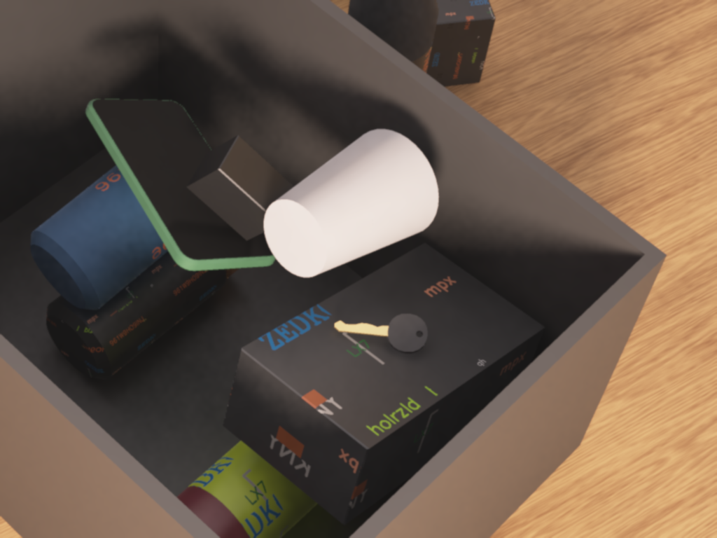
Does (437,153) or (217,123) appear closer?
(437,153)

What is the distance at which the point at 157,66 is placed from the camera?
1144mm

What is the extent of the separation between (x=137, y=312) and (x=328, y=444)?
0.644 ft

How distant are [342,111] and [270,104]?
74mm

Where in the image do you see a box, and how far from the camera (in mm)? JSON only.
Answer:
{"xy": [374, 392], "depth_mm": 902}

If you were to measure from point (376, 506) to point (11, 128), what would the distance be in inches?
13.34

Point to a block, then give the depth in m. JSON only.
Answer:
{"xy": [239, 185], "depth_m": 0.910}

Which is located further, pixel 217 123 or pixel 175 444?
pixel 217 123

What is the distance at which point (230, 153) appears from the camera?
91.2 centimetres

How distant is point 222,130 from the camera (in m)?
1.135

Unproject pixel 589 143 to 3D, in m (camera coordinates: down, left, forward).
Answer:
(-0.094, -0.173, 1.213)

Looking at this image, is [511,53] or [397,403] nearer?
[397,403]

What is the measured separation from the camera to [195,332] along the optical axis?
3.547 feet

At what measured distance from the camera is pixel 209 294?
3.503ft

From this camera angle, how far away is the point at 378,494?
92.0 cm

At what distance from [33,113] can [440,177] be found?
0.912ft

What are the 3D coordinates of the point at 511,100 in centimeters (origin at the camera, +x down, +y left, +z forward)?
(-12.8, -11.6, 123.0)

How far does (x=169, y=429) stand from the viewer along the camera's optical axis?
103.8 centimetres

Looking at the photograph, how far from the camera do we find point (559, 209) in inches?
36.01
